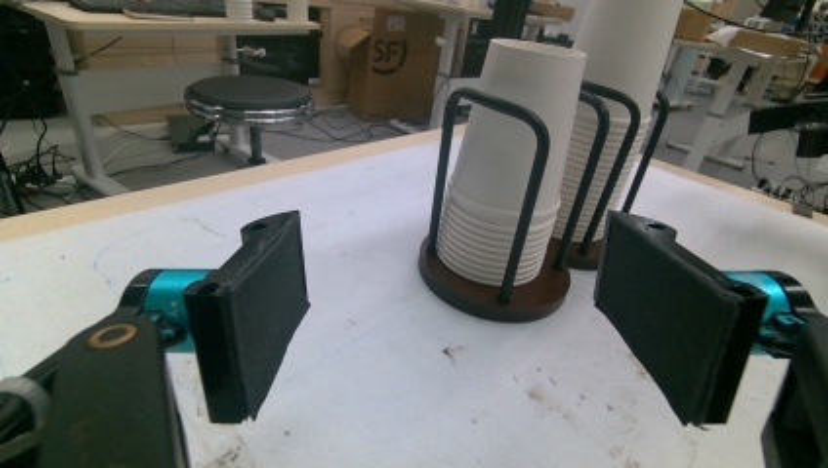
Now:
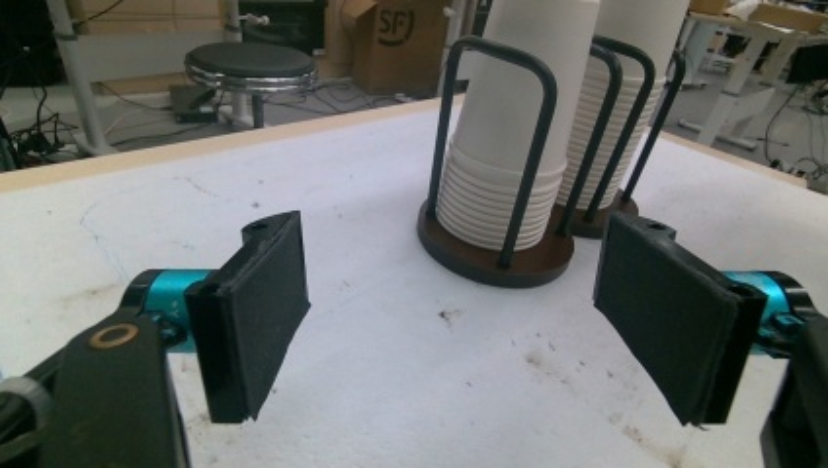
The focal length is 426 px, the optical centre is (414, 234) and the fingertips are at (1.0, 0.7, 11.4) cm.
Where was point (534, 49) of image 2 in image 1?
[526, 102]
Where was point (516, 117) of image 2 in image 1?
[512, 162]
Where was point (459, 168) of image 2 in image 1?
[458, 208]
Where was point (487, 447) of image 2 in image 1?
out of view
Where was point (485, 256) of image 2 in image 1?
[485, 292]
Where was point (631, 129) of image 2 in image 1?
[621, 166]
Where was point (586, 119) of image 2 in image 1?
[578, 158]
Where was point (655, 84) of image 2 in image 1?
[641, 124]
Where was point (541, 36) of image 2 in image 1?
[533, 90]
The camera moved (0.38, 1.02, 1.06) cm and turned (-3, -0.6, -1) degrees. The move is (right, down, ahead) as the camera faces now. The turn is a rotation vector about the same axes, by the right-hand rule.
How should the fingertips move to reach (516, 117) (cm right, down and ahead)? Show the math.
In image 1: (512, 162)
Lens distortion: small
Corrected for the turn = (512, 162) rotated by (3, 0.6, 1) degrees = (519, 140)
Parallax in y = 140 - 117 = 23 px
Pixels from centre = 140 - 234 = -94 px
Depth = (focal length * move down - pixels from centre * move ahead) / parallax = (426 * 1.02 - (-94) * 1.06) / 23 = (434.52 - (-99.64)) / 23 = 534.16 / 23 = 23.2 cm
Right of the camera = (x - centre x) * depth / focal length = (516 - 414) * 23.2 / 426 = 5.6 cm
Down from the camera = (y - centre y) * depth / focal length = (117 - 234) * 23.2 / 426 = -6.4 cm
From the fingertips = (right, down, depth) - fingertips = (5.6, -6.4, 23.2) - (1.0, 0.7, 11.4) = (4.6, -7.1, 11.8) cm
Is that point where the fingertips would close? no
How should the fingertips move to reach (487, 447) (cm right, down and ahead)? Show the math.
In image 1: out of view, so can't triangulate
Estimated depth ≈ 17.1 cm
Right of the camera ≈ 3.0 cm
Down from the camera ≈ 8.7 cm
From the fingertips = (right, down, depth) - fingertips = (3.0, 8.7, 17.1) - (1.0, 0.7, 11.4) = (2.0, 8.0, 5.7) cm
Is that point where the fingertips would close? no
